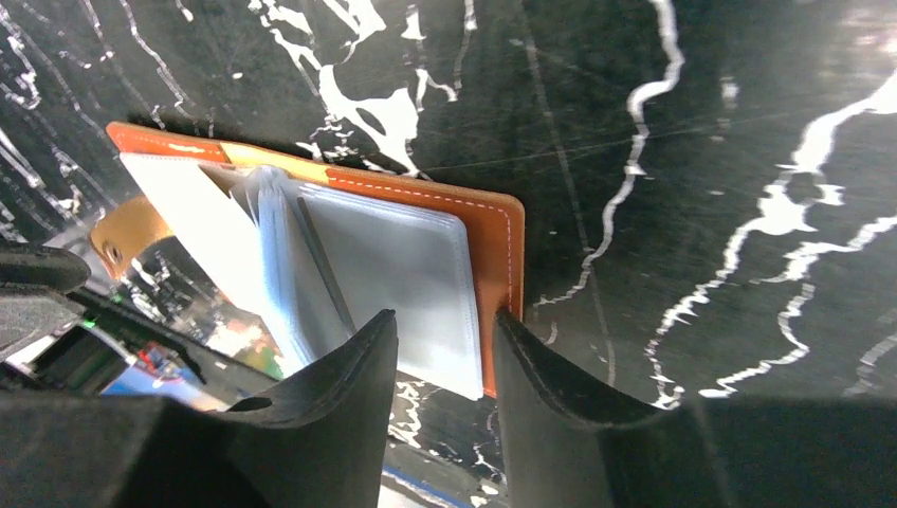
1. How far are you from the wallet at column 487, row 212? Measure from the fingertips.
44 mm.
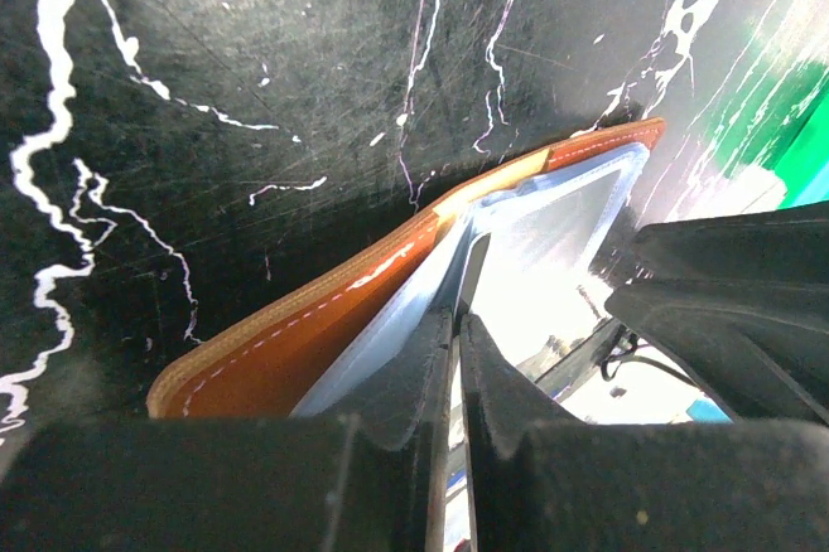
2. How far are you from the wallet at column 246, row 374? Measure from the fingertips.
66 mm.
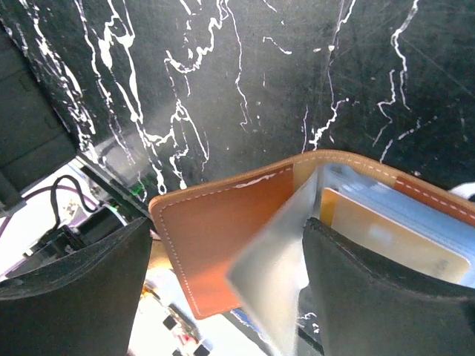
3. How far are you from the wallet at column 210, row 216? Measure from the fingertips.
13 mm.
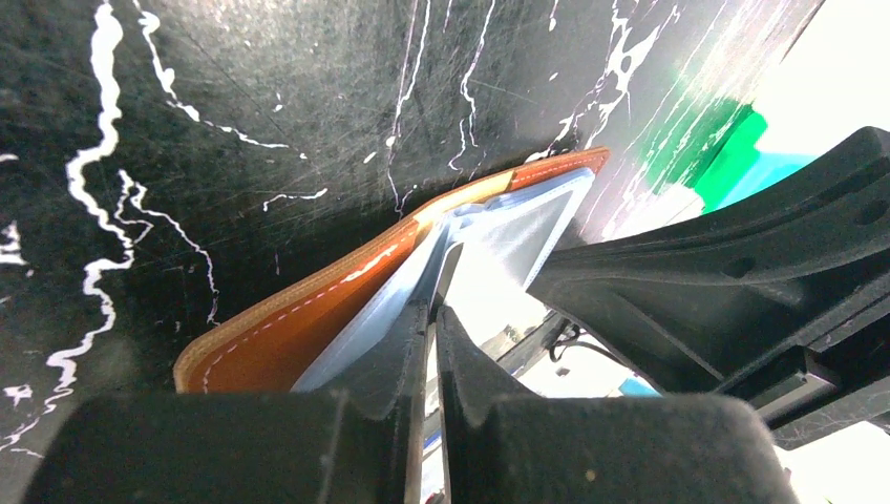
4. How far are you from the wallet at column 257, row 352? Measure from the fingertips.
65 mm.
